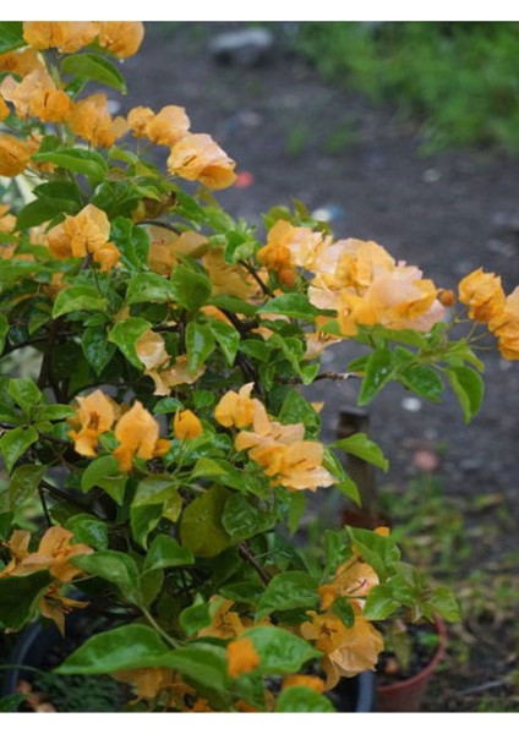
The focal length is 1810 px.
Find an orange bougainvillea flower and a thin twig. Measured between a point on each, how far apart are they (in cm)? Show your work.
Orange bougainvillea flower: pixel (343, 645), depth ≈ 122.9 cm
Thin twig: pixel (253, 563), depth ≈ 129.4 cm
Offset in the image plane ≈ 7.8 cm
Depth offset = 129.4 − 122.9 = 6.5 cm
Distance = √(offset in the image plane² + depth offset²) = √(7.8² + 6.5²) = 10.2 cm
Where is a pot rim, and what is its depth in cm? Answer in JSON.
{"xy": [424, 670], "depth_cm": 180.4}
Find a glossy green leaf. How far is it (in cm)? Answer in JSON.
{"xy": [116, 651], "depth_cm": 107.5}
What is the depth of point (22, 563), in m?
1.233
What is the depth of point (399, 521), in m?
2.253
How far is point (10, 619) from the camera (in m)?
1.255
